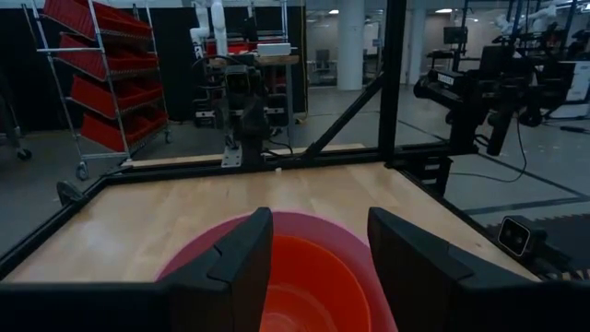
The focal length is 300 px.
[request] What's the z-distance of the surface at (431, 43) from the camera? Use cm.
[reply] 521.0 centimetres
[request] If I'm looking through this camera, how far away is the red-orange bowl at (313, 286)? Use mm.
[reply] 249 millimetres
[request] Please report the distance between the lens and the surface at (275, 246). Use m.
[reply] 0.250 metres
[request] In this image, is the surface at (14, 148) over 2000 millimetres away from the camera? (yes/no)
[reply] yes
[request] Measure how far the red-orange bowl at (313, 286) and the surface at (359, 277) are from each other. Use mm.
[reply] 48 millimetres
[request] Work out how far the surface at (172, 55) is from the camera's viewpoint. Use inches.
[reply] 150.9 inches
